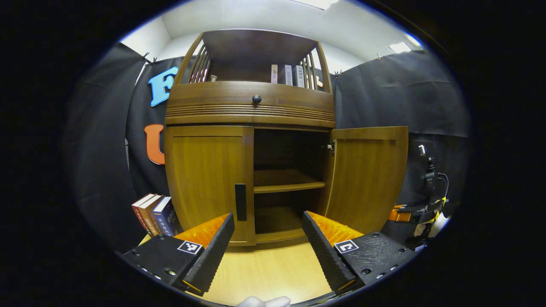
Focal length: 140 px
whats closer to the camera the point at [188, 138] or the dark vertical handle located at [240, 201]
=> The point at [188, 138]
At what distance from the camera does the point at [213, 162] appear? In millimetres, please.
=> Approx. 354 millimetres
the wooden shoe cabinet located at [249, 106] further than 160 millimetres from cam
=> Yes
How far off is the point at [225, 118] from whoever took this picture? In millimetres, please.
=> Approx. 339 millimetres
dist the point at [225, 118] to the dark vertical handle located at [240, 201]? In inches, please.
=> Approx. 10.9 inches
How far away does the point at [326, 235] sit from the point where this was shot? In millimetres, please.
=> Approx. 88 millimetres
